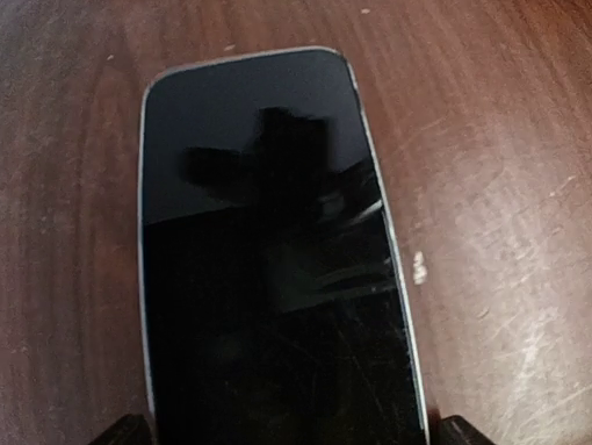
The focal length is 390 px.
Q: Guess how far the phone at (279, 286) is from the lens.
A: 110 mm
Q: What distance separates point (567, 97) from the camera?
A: 117 mm
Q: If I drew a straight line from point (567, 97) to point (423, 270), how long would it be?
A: 90 mm
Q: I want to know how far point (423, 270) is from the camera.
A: 107 mm
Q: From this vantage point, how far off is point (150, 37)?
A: 149 mm
